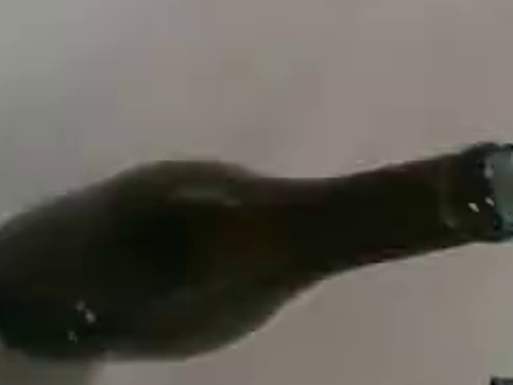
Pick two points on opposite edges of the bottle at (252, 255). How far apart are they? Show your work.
True span ≈ 6.3 cm
Endpoints: (248, 169), (257, 329)
Span in the image = √((257 - 248)² + (329 - 169)²) = 160 px
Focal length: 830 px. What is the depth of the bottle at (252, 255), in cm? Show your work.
Depth = focal length × true span / span in the image = 830 × 6.3 / 160 = 32.7 cm
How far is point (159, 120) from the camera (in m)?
0.515
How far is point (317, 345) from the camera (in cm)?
55.3
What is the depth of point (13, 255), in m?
0.398
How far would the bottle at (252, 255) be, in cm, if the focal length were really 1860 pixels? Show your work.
Depth = focal length × true span / span in the image = 1860 × 6.3 / 160 = 73.2 cm
